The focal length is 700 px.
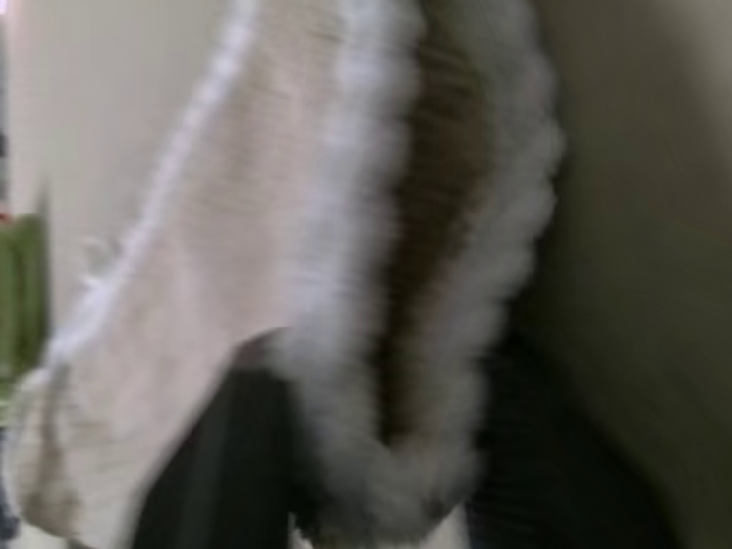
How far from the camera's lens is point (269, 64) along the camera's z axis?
12.5 cm

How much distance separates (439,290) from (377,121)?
0.80 inches

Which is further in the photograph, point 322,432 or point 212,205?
point 212,205

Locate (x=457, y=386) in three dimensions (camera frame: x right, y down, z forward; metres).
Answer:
(0.009, 0.011, 0.072)

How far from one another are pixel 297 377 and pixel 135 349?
150 mm

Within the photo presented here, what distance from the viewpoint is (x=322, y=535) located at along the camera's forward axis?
0.226 feet

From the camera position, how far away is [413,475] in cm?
7.0

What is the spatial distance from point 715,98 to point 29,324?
52.0 cm

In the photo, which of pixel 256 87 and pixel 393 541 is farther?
pixel 256 87

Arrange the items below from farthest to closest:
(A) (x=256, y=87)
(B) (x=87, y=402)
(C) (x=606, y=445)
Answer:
(B) (x=87, y=402) → (A) (x=256, y=87) → (C) (x=606, y=445)

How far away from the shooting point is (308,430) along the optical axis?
0.070m

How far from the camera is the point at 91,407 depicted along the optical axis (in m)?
0.263

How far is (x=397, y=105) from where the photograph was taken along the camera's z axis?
0.082m

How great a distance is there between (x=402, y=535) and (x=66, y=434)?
0.247 m

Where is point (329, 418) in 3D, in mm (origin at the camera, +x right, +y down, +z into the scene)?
(-4, 14, 70)

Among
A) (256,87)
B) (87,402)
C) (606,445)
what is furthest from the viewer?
(87,402)

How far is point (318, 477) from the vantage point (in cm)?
6.8

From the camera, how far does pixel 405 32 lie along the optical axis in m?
0.084

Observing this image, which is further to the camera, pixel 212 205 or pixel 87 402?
pixel 87 402

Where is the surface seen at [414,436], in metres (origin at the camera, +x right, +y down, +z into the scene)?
(0.005, 0.016, 0.071)

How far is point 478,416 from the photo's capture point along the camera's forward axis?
0.070 metres

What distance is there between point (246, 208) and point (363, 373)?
71 mm

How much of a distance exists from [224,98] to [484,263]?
0.262 ft
